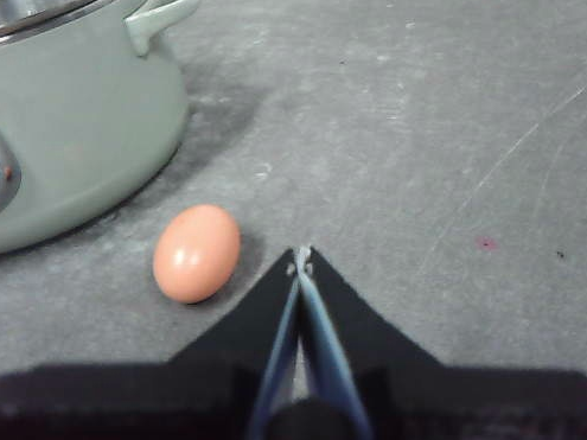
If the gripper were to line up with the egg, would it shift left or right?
left
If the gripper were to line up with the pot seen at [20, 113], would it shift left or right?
left
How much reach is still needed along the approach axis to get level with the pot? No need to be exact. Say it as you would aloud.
one hundred fifty-nine millimetres
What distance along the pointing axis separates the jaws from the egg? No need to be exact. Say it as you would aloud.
one hundred twenty-four millimetres
